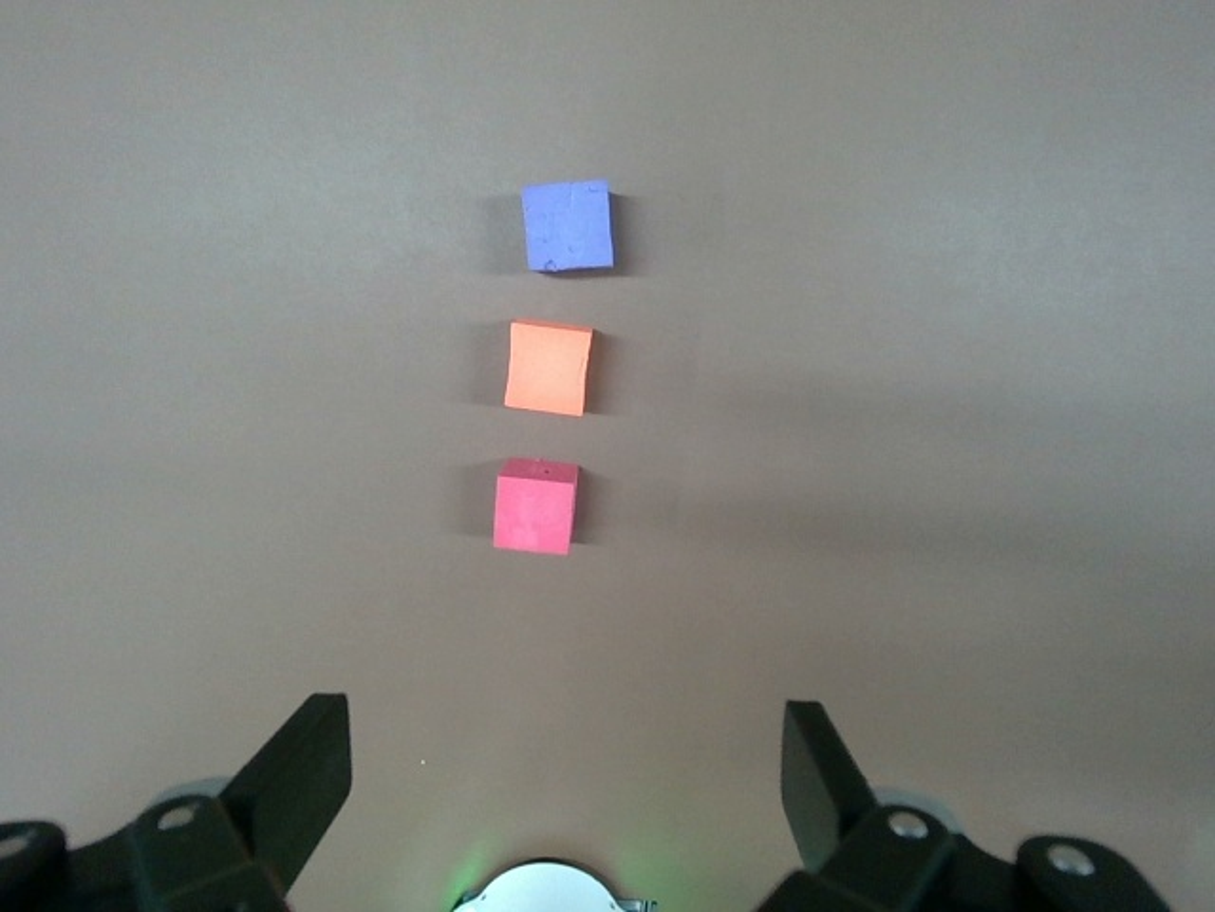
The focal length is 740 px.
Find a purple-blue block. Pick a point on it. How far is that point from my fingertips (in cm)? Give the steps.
Where the fingertips would meet: pixel (567, 742), depth ≈ 16.4 cm
Purple-blue block: pixel (566, 217), depth ≈ 52.4 cm
Ahead = object depth − fingertip depth = 52.4 − 16.4 = 36.0 cm
Right of the fingertips ≈ -2.3 cm
Down from the fingertips ≈ -23.8 cm
Straight-line distance = √(ahead² + right² + down²) = √(36.0² + (-2.3)² + (-23.8)²) = 43.2 cm
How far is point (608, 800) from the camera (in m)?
0.706
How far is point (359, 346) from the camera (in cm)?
60.4
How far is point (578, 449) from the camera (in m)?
0.624
